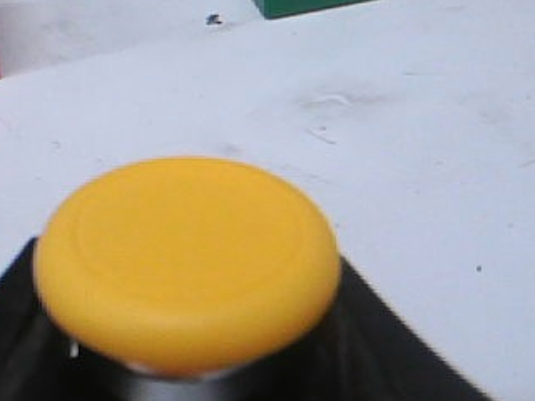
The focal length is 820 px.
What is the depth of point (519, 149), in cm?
25.0
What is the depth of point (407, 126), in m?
0.261
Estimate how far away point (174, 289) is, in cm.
9.5
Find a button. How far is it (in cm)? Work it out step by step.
Location: (179, 264)
Endpoints: (34, 266), (340, 266)
Apparent size = 340 − 34 = 306 px
Physical size ≈ 3.8 cm
Depth = focal length × physical size / apparent size = 820 × 3.8 / 306 = 10.2 cm
